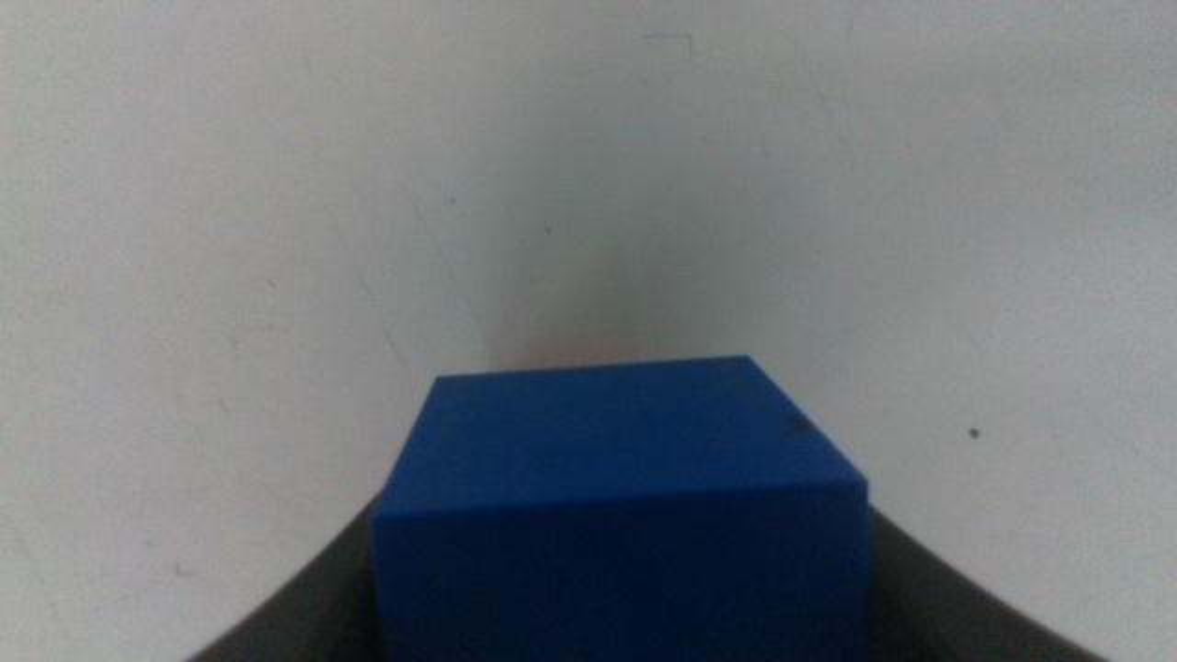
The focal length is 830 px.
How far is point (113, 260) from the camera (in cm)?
24.1
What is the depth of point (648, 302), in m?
0.253
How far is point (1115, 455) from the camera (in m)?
0.263
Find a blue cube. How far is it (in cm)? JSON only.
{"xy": [617, 506], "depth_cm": 11.7}
